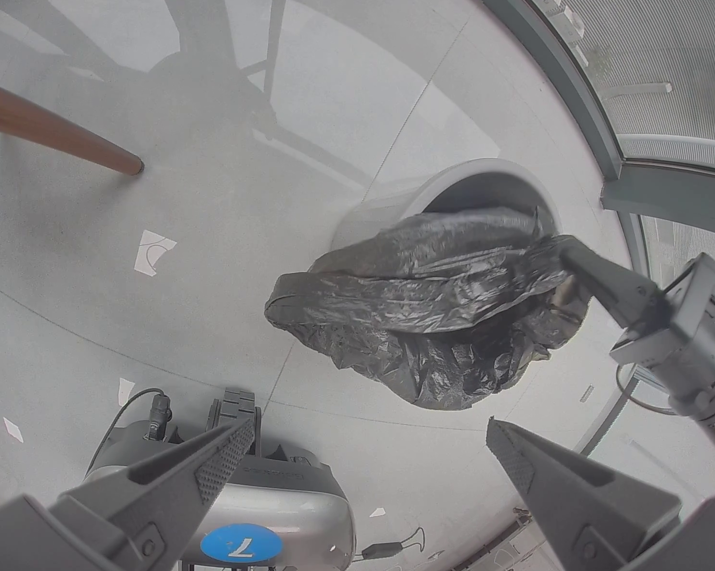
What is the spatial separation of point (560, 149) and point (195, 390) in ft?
3.12

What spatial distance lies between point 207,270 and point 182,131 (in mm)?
202

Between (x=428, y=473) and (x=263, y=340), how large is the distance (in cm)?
70.8

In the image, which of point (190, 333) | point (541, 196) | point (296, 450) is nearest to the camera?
point (541, 196)

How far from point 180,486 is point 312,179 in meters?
0.37

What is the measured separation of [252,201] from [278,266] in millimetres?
101

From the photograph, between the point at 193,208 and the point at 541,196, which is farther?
the point at 193,208

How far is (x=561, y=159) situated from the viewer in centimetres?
48.5

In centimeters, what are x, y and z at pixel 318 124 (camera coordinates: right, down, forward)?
(-5.6, -23.2, 32.7)

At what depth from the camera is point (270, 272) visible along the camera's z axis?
36.5cm

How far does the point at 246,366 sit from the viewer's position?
39.0 centimetres

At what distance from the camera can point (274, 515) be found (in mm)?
215

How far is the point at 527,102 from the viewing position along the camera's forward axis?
16.29 inches

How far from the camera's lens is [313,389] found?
443mm

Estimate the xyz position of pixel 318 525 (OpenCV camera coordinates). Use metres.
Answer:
(-0.054, 0.319, 0.246)

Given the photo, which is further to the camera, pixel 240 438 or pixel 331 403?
pixel 331 403

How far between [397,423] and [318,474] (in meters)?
0.31

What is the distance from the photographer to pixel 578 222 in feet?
1.86

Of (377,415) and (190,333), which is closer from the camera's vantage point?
(190,333)

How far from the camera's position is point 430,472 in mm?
669

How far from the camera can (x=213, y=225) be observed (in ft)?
1.06

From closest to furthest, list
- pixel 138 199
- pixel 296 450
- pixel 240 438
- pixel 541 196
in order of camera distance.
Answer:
1. pixel 240 438
2. pixel 541 196
3. pixel 138 199
4. pixel 296 450

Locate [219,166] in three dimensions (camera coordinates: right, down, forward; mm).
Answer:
(-189, -166, 303)
